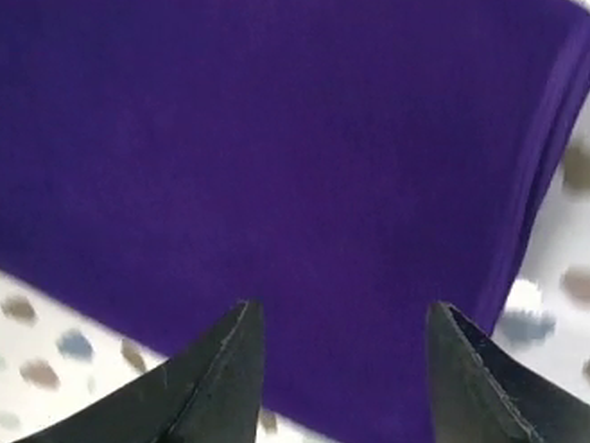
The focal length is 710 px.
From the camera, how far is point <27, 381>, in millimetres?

327mm

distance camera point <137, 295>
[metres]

0.284m

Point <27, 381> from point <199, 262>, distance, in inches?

4.7in

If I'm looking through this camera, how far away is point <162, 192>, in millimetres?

268mm

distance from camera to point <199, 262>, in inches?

10.5in

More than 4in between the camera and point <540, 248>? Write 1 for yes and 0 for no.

1

